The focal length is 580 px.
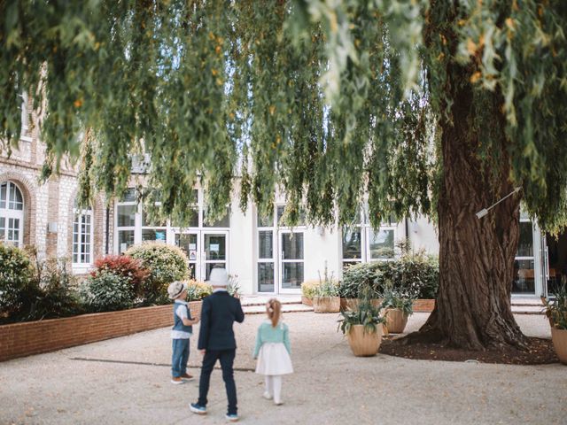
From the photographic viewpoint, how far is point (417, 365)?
833 centimetres

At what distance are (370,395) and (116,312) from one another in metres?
6.95

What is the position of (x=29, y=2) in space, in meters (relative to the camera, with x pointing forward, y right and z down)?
(4.11, -1.79, -1.49)

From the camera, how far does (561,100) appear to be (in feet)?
18.2

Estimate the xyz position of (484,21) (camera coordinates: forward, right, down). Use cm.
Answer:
(363, 125, -119)

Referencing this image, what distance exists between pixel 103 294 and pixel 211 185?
16.7 feet

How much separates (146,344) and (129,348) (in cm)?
45

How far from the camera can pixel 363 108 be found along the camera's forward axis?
238 inches

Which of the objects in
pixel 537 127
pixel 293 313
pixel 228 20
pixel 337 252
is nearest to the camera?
pixel 537 127

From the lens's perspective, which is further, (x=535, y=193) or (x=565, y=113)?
(x=535, y=193)

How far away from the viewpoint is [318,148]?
8.08 metres

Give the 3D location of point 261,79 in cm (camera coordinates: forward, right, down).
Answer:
(600, -22, -138)

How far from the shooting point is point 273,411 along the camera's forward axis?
19.0 feet

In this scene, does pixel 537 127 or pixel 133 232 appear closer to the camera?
pixel 537 127

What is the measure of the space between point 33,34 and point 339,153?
11.1 feet

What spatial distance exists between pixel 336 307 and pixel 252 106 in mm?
10857

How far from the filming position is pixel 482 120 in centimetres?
717

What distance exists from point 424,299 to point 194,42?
40.6 feet

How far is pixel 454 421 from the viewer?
5.40 metres

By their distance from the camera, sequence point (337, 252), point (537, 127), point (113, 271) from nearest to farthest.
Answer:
point (537, 127) < point (113, 271) < point (337, 252)

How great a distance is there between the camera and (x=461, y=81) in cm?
813

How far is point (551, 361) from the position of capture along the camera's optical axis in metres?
8.56

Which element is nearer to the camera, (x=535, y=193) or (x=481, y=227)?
(x=535, y=193)
